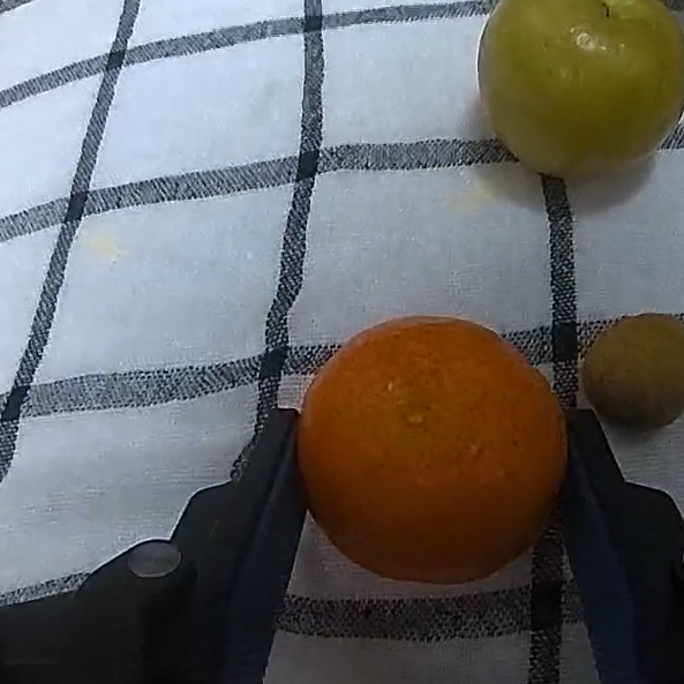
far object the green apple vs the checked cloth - The checked cloth.
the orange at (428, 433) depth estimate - 97 mm.
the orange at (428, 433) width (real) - 40 mm.
